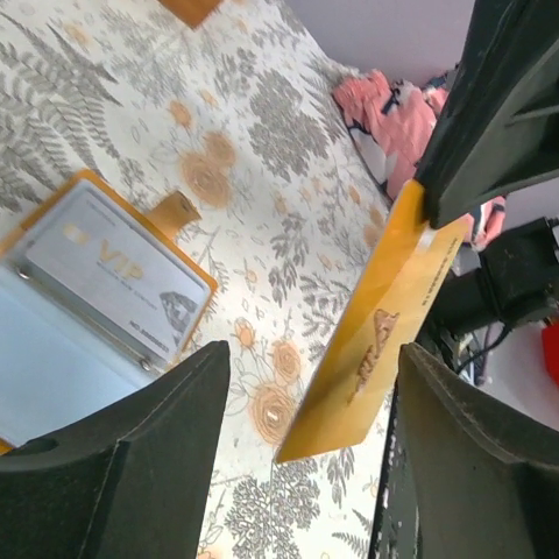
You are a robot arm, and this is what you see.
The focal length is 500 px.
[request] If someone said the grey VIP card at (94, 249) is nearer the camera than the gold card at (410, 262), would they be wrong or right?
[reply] wrong
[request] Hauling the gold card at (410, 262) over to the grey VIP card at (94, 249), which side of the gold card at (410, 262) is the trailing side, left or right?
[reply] right
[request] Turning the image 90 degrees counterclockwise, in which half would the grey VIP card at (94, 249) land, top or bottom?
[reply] bottom
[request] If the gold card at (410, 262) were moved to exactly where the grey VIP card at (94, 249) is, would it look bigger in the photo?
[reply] no
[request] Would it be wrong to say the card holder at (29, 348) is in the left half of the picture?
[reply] no
